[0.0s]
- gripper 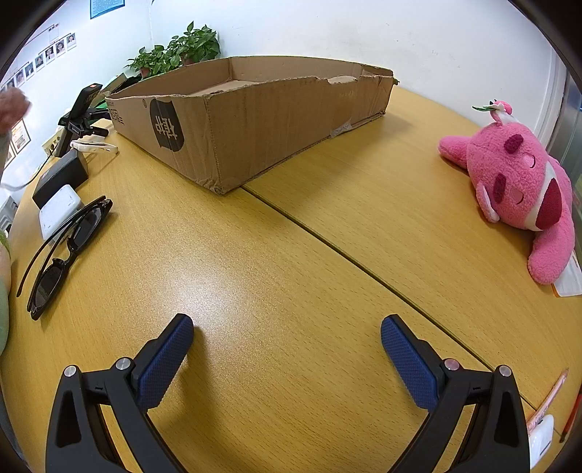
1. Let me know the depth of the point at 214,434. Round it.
The point at 214,434 appears at a camera distance of 8 cm.
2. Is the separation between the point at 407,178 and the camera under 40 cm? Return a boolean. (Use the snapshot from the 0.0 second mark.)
true
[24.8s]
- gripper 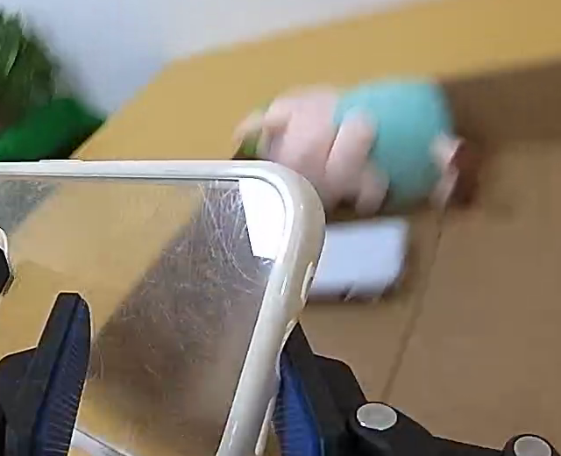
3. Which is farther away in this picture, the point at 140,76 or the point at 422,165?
Of the point at 140,76 and the point at 422,165, the one farther from the camera is the point at 140,76.
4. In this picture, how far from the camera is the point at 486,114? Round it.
In camera coordinates, the point at 486,114 has a depth of 45 cm.
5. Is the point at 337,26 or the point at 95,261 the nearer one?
In the depth comparison of the point at 337,26 and the point at 95,261, the closer one is the point at 95,261.
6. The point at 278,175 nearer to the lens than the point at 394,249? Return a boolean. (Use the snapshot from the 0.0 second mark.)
false
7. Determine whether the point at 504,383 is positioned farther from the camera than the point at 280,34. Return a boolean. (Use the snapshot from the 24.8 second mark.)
false
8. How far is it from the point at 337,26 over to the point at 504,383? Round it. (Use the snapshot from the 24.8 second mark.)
A straight line from the point at 337,26 to the point at 504,383 would be 75 cm long.
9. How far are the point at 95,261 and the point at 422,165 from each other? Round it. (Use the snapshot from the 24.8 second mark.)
The point at 422,165 lies at a distance from the point at 95,261 of about 32 cm.
